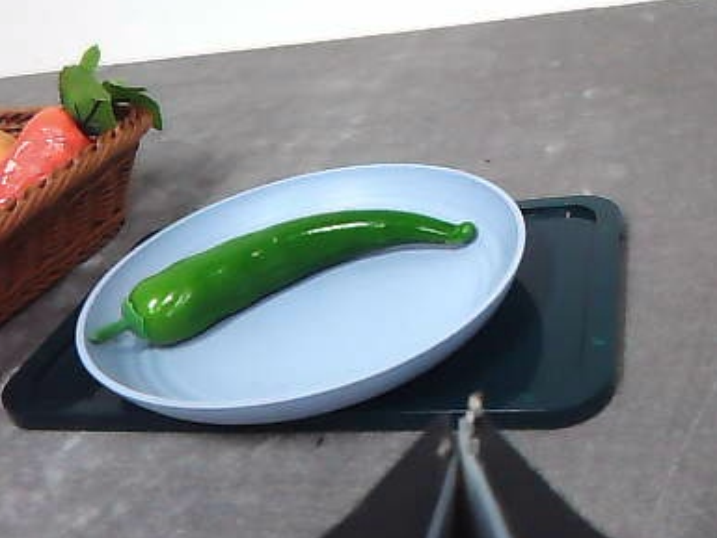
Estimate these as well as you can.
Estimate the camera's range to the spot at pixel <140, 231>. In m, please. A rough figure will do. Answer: 0.52 m
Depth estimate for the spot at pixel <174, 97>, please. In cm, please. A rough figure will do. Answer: 74 cm
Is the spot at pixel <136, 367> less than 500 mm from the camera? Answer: yes
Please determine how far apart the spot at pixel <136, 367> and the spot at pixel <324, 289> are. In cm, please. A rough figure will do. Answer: 9 cm
